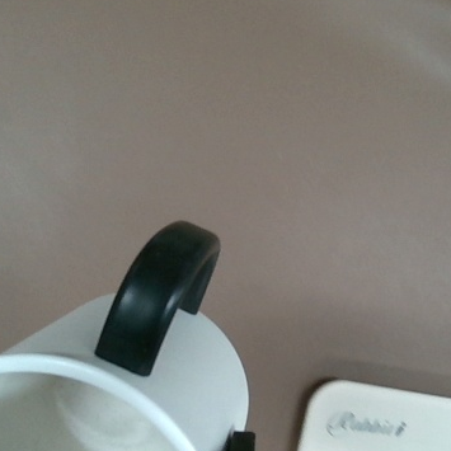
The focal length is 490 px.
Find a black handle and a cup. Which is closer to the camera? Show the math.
Black handle: at (168, 276), depth ~ 12.7 cm
Cup: at (73, 412), depth ~ 20.5 cm
Depths: 12.7 < 20.5
Closer to the camera: black handle
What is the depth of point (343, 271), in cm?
50.2
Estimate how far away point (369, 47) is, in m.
0.482
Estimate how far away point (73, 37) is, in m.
0.434
